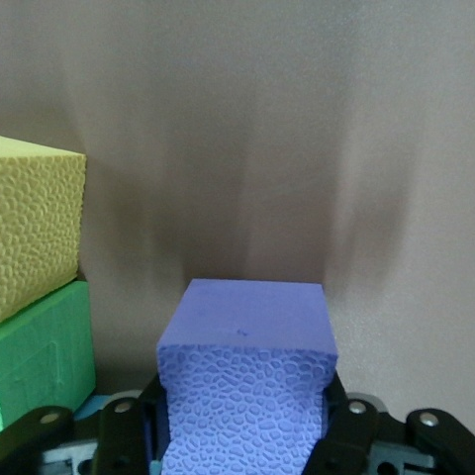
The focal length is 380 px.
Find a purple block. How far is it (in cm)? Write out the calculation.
Pixel: (247, 351)
Opposite edges: (161, 376), (331, 379)
Span in pixels = √((331 − 161)² + (379 − 376)²) = 170 px
Real span ≈ 5.6 cm
Depth = focal length × real span ÷ span in pixels = 380 × 5.6 ÷ 170 = 12.5 cm
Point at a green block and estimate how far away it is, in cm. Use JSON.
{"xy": [28, 363], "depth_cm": 14.9}
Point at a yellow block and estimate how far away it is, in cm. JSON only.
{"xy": [19, 190], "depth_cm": 13.4}
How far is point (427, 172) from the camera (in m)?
0.162
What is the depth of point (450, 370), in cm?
18.4
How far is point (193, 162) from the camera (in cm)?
16.9
